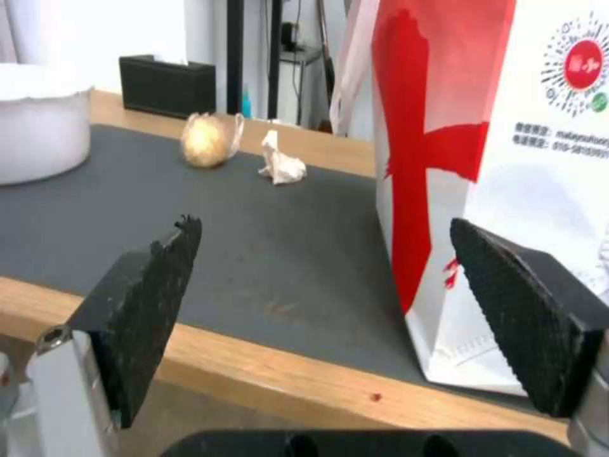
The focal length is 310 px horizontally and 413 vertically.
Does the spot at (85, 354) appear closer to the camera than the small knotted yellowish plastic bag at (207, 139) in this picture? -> yes
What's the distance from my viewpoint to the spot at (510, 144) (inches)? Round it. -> 8 inches
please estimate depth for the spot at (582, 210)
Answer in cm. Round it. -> 21 centimeters
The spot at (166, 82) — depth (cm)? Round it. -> 77 centimeters
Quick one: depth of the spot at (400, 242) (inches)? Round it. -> 11 inches
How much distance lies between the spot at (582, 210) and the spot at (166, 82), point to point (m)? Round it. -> 0.83 meters
